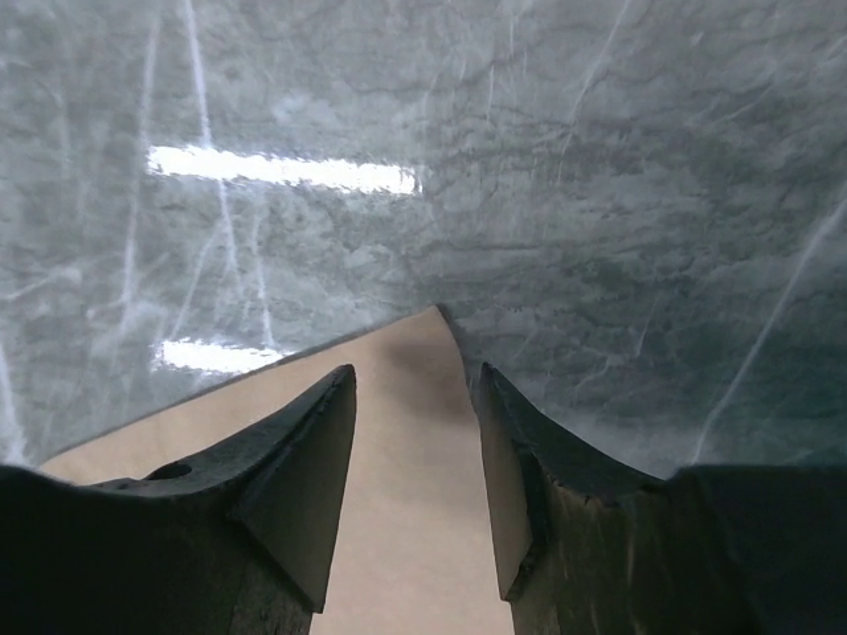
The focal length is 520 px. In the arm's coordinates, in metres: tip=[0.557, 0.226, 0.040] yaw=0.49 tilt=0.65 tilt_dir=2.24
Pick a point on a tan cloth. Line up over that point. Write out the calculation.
Tan cloth: pixel (413, 565)
Where the gripper would land: (426, 357)
Error right in the image ≈ -0.006 m
Error up in the image ≈ -0.081 m
Image right, in the arm's axes = (cos(yaw), sin(yaw)) = (cos(0.49), sin(0.49)) = (0.882, 0.471)
Image up, in the arm's axes = (-sin(yaw), cos(yaw)) = (-0.471, 0.882)
Move = error right × image right + error up × image up = -0.006 × (0.882, 0.471) + (-0.081) × (-0.471, 0.882) = (0.033, -0.074) m
Goal = tip + move = (0.557, 0.226) + (0.033, -0.074) = (0.590, 0.152) m
Length of the move = √(0.033² + (-0.074)²) = 0.081 m
Lined up before the move (within 0.02 m)? 0.081 ≥ 0.02, so no
